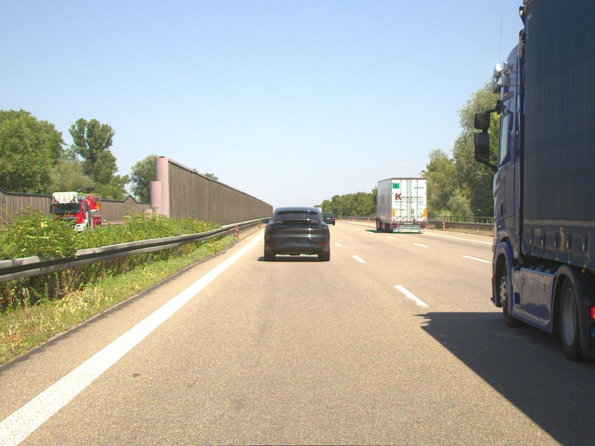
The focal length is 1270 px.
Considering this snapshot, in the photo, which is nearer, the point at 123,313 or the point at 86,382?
the point at 86,382

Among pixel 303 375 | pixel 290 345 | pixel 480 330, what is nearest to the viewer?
pixel 303 375

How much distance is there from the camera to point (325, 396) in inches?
415

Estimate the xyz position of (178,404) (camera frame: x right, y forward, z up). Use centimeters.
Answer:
(-93, 998, -141)

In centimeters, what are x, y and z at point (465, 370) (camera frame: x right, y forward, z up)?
(162, 1229, -141)

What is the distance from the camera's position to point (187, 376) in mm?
11669

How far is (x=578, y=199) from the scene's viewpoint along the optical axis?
1266 centimetres

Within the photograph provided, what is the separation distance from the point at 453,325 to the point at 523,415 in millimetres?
7299

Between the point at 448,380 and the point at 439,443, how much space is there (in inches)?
127

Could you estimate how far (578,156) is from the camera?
41.6ft

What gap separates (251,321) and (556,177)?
17.9 ft

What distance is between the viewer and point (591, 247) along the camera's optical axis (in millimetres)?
12031

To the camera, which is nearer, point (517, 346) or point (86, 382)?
point (86, 382)

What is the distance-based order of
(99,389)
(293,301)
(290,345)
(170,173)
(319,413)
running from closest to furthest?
(319,413) → (99,389) → (290,345) → (293,301) → (170,173)

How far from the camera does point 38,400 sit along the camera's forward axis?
33.2ft

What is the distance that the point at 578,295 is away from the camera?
12.7 metres

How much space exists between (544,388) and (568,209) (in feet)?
8.73

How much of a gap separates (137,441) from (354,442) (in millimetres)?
1424

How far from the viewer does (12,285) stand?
18345 mm

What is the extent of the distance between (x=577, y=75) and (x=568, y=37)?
579mm

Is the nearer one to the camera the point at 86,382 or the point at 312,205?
the point at 86,382

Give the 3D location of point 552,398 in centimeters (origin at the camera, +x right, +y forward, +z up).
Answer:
(209, 1045, -142)

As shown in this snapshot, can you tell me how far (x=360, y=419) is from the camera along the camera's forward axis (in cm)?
936
